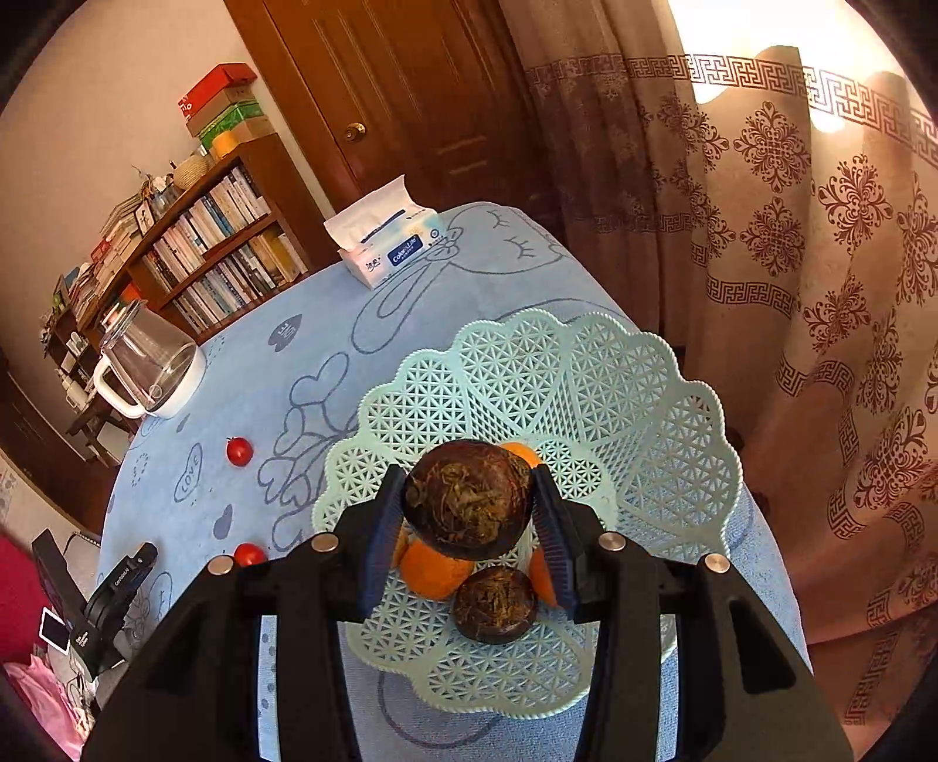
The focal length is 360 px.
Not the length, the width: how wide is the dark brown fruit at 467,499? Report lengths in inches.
1.6 inches.
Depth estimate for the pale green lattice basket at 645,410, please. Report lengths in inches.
7.1 inches.
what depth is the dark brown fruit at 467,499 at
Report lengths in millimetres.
101 millimetres.
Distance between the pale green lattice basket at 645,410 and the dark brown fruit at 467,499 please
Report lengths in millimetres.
128 millimetres.
